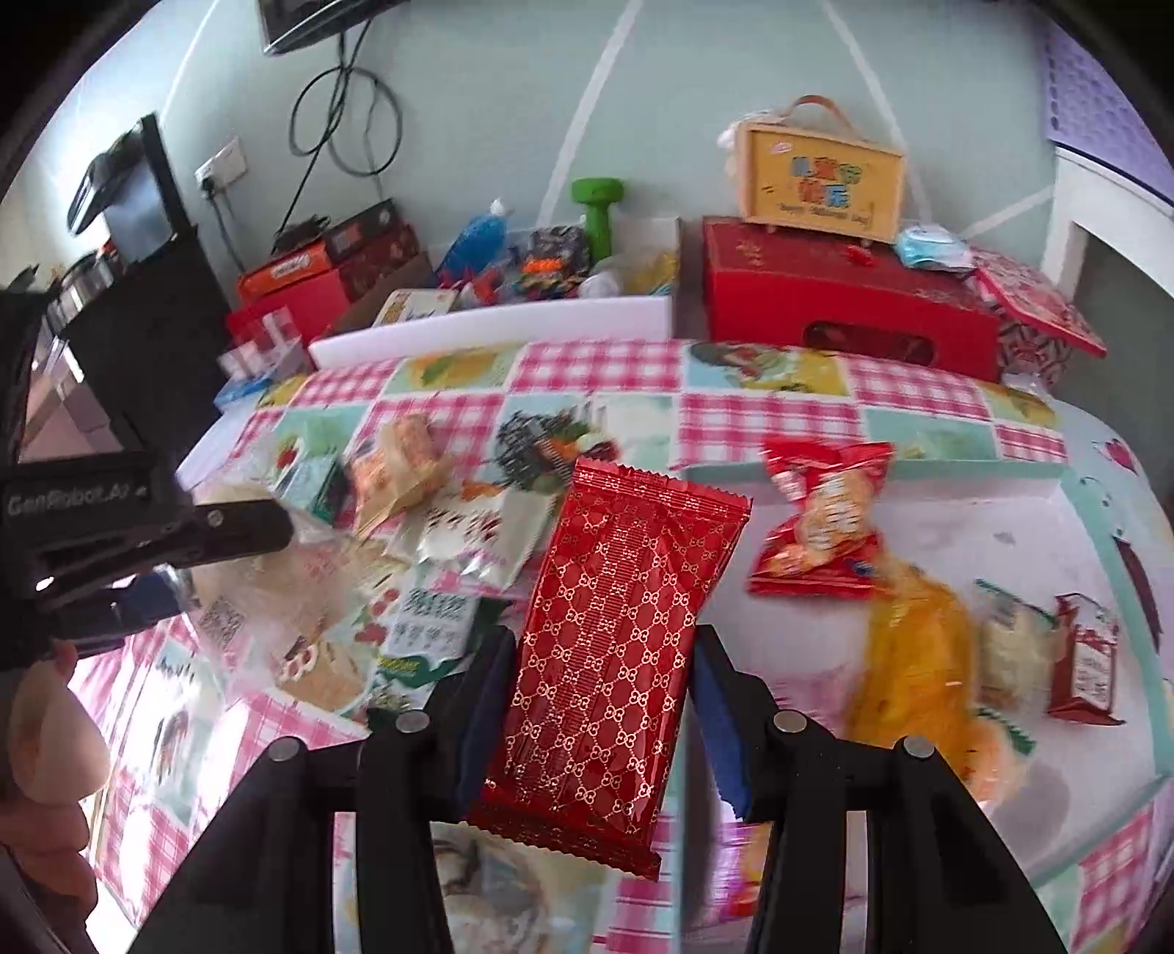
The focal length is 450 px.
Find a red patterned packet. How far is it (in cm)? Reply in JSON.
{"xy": [642, 548], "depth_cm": 12.8}
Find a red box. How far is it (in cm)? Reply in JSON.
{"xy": [784, 286], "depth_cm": 35.0}
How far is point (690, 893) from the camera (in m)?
0.109
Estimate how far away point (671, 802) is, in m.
0.153
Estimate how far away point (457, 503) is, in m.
0.245
